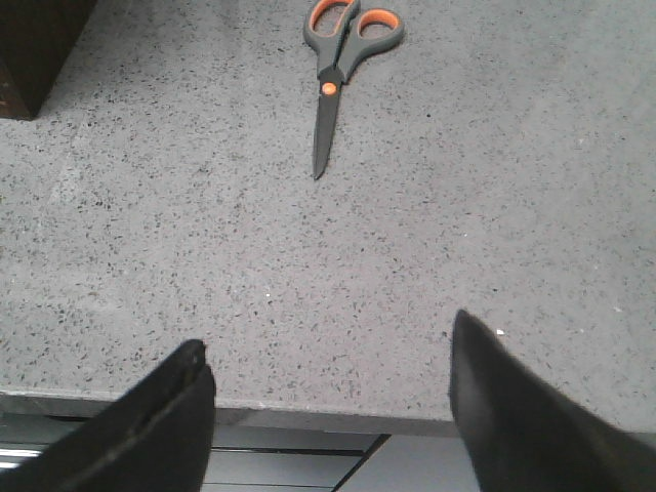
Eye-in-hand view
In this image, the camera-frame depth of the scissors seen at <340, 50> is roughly 39.8 centimeters.
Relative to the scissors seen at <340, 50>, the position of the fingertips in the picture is lower.
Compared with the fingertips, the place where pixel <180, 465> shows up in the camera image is lower.
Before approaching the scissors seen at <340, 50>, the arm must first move 0.7 centimeters right and 6.6 centimeters up.
